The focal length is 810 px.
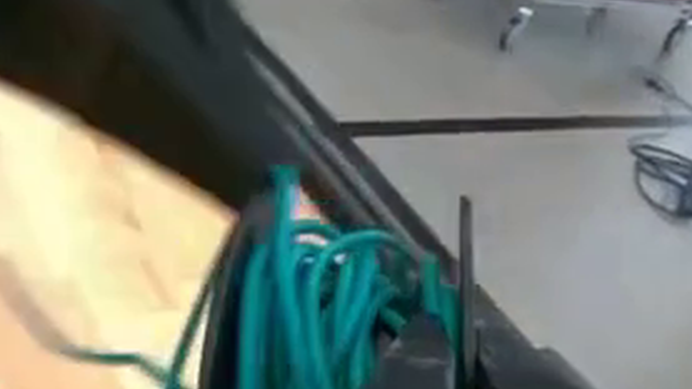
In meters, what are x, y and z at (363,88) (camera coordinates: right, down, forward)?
(0.054, -0.309, 2.377)

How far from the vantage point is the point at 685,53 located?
370.1 centimetres

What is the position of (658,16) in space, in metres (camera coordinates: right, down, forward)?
(1.575, -0.898, 4.017)

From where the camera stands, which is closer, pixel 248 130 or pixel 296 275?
pixel 296 275

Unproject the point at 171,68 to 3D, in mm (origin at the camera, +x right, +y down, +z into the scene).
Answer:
(-29, -21, 135)

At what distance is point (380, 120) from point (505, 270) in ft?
2.007

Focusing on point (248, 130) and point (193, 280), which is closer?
point (248, 130)

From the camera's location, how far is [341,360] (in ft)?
0.382

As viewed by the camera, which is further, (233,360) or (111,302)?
(111,302)

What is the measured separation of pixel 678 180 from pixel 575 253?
2.459 feet

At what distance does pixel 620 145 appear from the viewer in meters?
2.644

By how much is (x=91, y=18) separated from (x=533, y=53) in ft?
10.102

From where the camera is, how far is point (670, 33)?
3680 mm

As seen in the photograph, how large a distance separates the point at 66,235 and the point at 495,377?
320 mm

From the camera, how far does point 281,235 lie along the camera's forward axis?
125mm

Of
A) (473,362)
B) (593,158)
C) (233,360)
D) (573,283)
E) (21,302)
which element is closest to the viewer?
(473,362)

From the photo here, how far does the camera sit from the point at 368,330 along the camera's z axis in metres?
0.119

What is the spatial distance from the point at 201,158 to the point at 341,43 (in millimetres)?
2486

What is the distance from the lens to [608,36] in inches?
139.43

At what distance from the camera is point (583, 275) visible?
76.47 inches

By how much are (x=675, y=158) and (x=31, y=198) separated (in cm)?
262.9

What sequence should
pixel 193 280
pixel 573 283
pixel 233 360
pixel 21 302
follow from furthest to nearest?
pixel 573 283
pixel 193 280
pixel 21 302
pixel 233 360

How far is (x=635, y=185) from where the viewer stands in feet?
8.006
